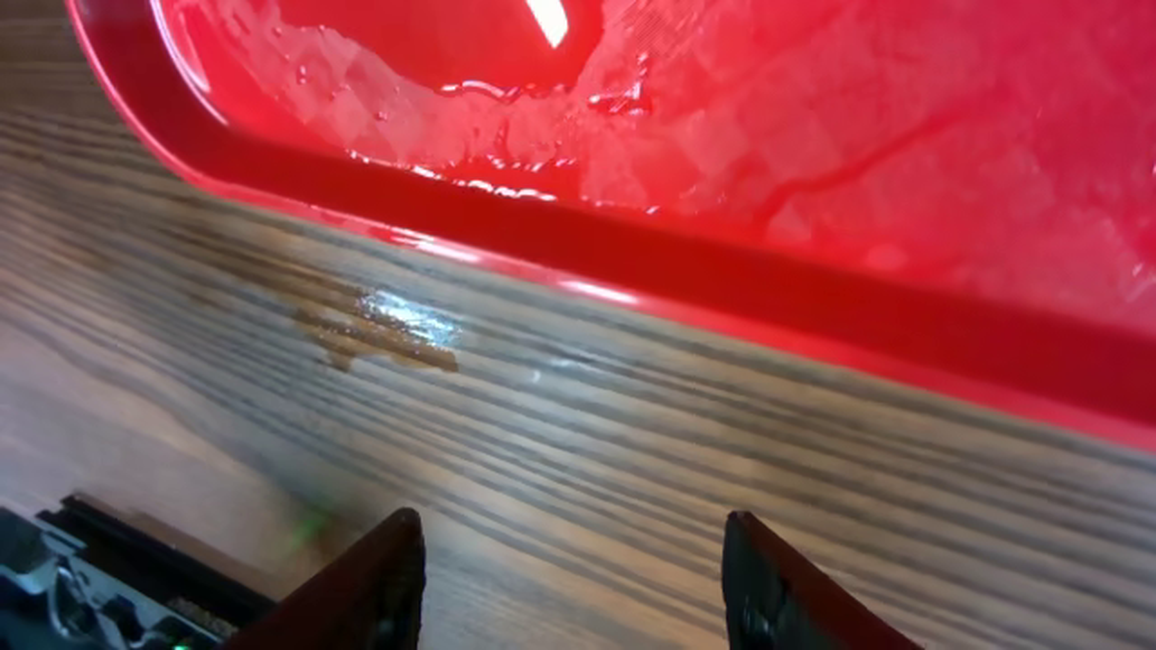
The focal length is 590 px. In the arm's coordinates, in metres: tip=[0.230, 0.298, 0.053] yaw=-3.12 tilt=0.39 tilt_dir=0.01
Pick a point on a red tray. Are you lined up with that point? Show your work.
Red tray: at (833, 177)
Spot straight below the gripper: (671, 363)
Offset right in the image ~ 0.030 m
Offset up in the image ~ 0.049 m
Image right, in the arm's axes = (cos(yaw), sin(yaw)) = (cos(-3.12), sin(-3.12)) = (-1.000, -0.022)
Image up, in the arm's axes = (-sin(yaw), cos(yaw)) = (0.022, -1.000)
Move = offset right * image right + offset up * image up = 0.030 * (-1.000, -0.022) + 0.049 * (0.022, -1.000) = (-0.029, -0.050) m
New position = tip + move = (0.230, 0.298) + (-0.029, -0.050) = (0.201, 0.248) m
Distance to move = sqrt((-0.029)**2 + (-0.050)**2) = 0.058 m
Lined up (within 0.02 m)? 0.058 >= 0.02, so no
